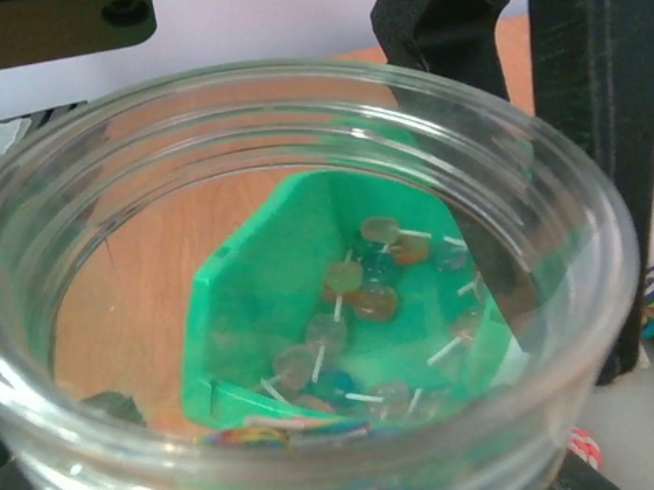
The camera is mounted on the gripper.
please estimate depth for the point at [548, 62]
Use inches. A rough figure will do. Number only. 3
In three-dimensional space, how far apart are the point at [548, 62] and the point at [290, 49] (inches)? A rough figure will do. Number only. 24
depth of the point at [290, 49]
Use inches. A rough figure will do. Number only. 25
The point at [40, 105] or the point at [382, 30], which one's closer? point at [382, 30]
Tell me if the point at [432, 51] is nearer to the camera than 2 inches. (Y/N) N
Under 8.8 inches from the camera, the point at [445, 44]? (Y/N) Y
